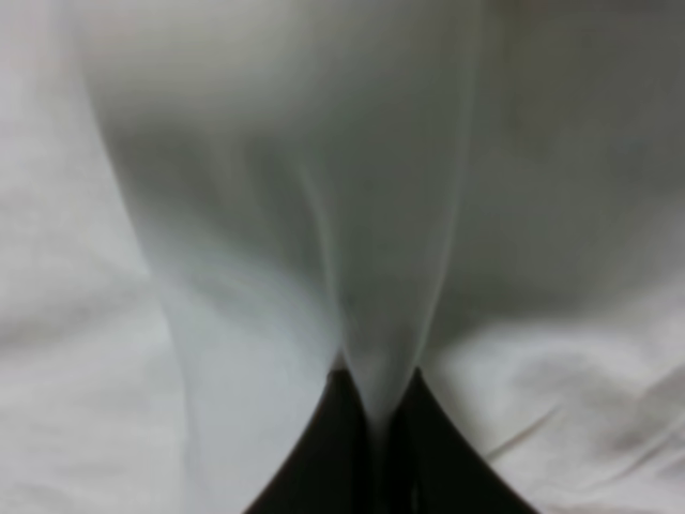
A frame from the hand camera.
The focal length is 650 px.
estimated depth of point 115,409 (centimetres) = 15.6
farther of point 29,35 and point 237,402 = point 237,402
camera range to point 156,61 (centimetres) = 12.0
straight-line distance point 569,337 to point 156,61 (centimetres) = 9.4
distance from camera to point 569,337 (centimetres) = 12.8
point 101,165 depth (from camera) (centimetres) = 13.2
